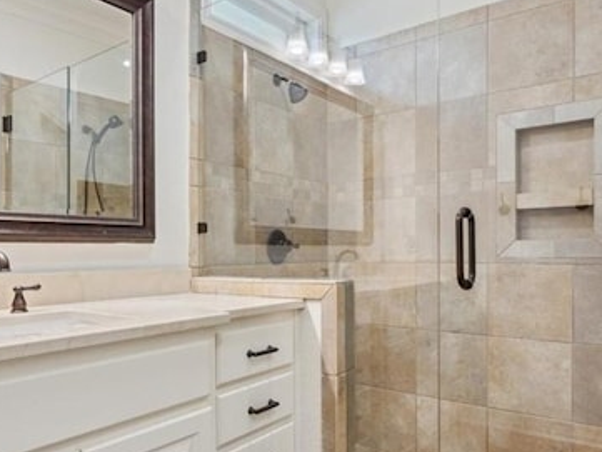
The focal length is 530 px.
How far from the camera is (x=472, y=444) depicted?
2330 millimetres

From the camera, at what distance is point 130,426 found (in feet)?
3.71

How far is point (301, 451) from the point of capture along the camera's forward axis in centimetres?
171

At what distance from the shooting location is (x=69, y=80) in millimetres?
1725

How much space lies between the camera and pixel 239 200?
2387 mm

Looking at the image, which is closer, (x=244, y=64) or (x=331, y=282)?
(x=331, y=282)

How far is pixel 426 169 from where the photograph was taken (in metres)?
2.53

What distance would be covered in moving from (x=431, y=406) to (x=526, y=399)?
0.44 m

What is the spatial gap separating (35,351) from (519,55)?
2.31 meters

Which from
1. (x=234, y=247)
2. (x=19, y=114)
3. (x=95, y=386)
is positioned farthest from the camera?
(x=234, y=247)

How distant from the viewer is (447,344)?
2.37m

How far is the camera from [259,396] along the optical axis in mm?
1559

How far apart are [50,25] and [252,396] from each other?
1361mm

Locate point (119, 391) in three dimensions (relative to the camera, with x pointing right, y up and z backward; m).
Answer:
(-0.40, -0.37, -1.11)

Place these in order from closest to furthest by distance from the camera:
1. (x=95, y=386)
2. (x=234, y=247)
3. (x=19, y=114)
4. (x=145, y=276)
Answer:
1. (x=95, y=386)
2. (x=19, y=114)
3. (x=145, y=276)
4. (x=234, y=247)

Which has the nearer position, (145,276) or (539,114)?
(145,276)

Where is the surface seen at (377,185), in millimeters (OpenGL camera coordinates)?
(362, 190, -2642)

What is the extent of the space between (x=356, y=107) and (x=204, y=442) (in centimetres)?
186

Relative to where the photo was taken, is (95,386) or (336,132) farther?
(336,132)

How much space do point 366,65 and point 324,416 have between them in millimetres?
1732

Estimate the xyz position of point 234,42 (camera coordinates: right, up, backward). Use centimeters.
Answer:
(-31, 83, -241)

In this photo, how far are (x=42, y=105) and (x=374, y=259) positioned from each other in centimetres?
152

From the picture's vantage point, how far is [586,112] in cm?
231
